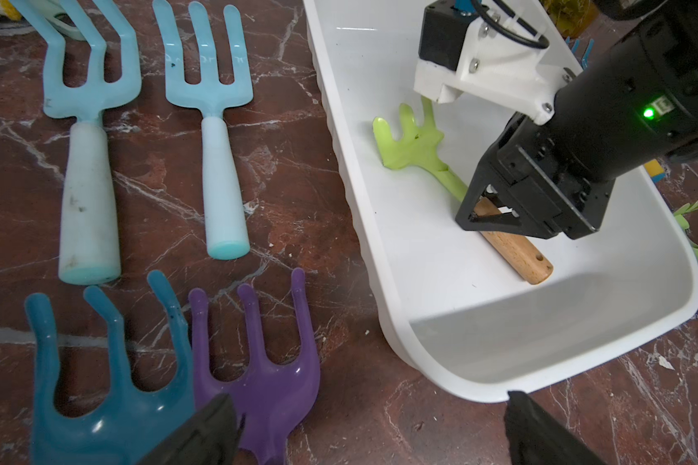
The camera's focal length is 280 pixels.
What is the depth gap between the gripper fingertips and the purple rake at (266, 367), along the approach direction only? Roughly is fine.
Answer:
6 centimetres
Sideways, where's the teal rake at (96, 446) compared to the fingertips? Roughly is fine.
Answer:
left 14 centimetres
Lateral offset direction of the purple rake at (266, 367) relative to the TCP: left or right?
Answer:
left
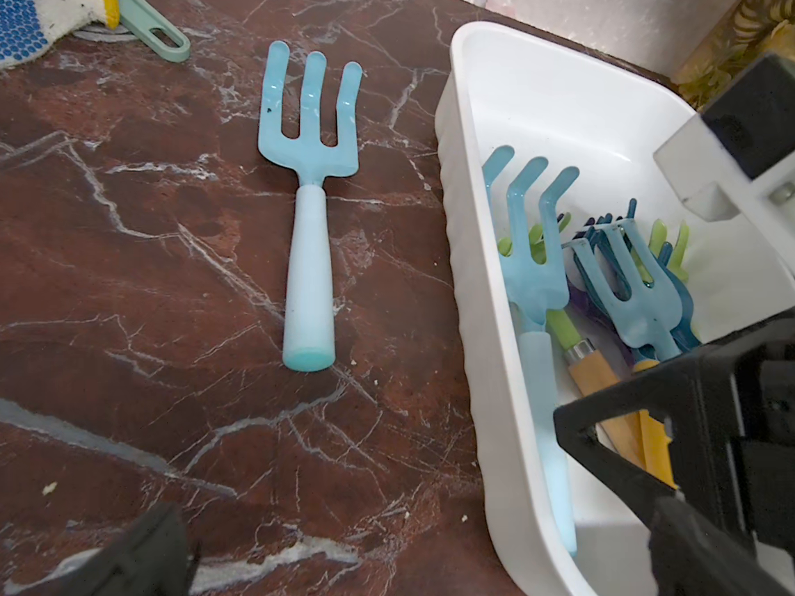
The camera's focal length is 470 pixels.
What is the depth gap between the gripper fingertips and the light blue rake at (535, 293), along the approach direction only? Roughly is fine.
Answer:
18 centimetres
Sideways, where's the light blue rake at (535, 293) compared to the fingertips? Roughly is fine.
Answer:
right 7 centimetres
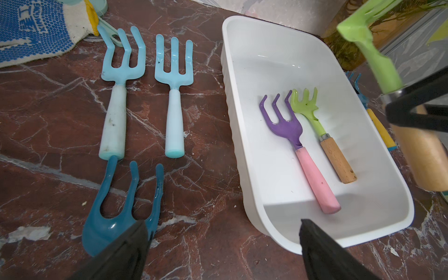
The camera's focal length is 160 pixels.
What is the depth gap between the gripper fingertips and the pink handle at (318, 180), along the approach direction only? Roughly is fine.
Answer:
13 centimetres
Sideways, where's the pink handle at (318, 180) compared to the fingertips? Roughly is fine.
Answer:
right 15 centimetres
